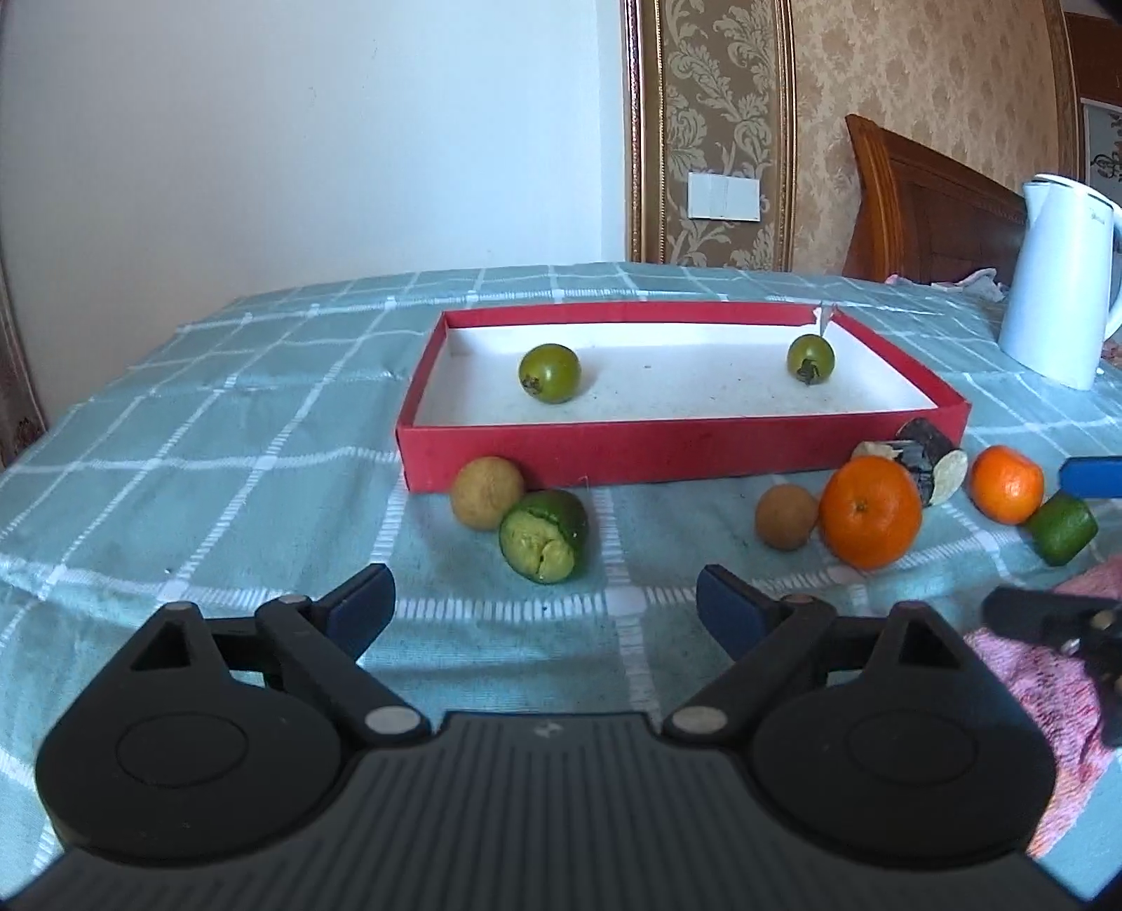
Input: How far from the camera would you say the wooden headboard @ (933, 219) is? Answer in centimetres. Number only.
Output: 100.7
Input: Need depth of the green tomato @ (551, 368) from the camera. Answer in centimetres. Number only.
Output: 28.5
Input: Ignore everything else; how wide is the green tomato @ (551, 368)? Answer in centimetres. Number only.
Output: 3.5
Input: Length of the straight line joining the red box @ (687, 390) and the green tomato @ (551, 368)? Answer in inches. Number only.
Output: 3.6
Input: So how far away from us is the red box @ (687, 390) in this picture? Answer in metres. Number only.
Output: 0.316
